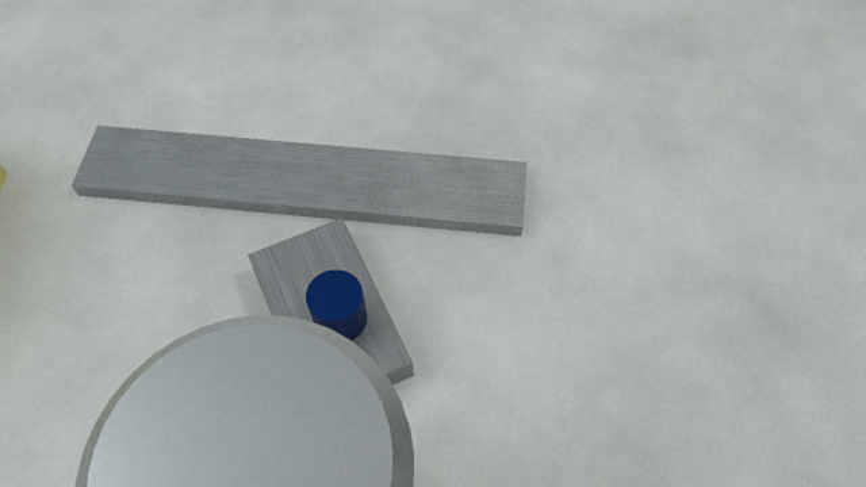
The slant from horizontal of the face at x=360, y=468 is 0 degrees.
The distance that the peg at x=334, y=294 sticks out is 0.020 metres.
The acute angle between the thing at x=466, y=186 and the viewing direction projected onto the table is 83 degrees.
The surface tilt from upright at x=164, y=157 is 90 degrees.
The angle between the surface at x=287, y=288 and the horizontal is 0 degrees.
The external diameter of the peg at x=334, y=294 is 0.020 metres.
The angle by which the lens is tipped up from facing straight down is 30 degrees.
